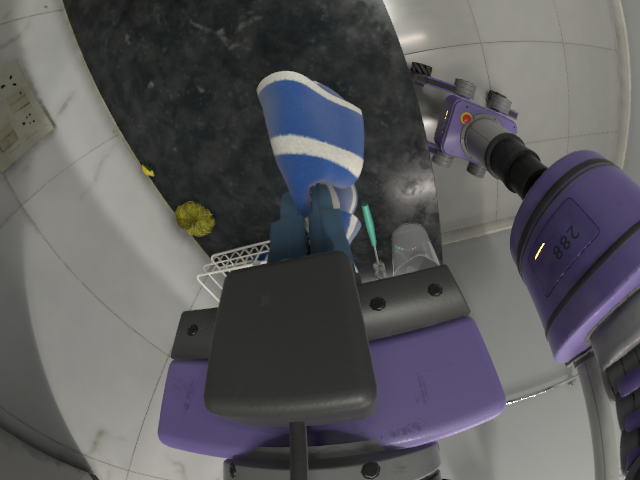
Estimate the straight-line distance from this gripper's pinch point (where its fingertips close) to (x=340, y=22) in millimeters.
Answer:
334

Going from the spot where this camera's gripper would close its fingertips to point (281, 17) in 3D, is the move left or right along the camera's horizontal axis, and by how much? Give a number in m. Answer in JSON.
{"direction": "left", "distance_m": 0.053}

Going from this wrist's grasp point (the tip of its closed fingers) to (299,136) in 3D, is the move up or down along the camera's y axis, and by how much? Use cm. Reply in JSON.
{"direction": "up", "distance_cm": 3.6}

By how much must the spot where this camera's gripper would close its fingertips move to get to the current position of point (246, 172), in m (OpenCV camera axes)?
(-0.142, -0.115, 0.318)

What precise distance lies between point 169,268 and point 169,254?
35 mm

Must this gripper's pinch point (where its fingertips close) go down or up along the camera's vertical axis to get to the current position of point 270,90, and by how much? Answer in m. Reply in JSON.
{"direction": "up", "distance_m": 0.073}

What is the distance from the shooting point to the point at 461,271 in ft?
4.19

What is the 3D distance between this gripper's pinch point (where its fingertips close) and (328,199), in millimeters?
27

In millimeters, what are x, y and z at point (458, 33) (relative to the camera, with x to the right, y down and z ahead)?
(658, -980, 757)

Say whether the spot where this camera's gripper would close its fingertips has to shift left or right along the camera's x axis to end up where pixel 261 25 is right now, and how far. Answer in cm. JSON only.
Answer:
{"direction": "left", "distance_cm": 8.7}

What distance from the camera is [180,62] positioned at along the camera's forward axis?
325 mm

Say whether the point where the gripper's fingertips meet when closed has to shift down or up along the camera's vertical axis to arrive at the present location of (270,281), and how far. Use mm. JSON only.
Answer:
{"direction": "down", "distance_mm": 31}

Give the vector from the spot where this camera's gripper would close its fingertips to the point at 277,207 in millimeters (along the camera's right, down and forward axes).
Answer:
(-84, -48, 367)

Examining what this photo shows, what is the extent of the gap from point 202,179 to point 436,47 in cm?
117.3

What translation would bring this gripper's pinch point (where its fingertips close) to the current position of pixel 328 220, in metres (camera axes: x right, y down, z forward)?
(0.011, 0.012, -0.040)

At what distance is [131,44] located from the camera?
0.28 metres

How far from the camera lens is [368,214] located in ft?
1.61

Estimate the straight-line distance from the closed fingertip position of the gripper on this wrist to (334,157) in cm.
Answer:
3.7

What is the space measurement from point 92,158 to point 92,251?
7.94 inches

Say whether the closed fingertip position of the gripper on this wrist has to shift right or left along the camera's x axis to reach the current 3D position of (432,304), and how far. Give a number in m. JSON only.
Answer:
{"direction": "right", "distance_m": 0.039}
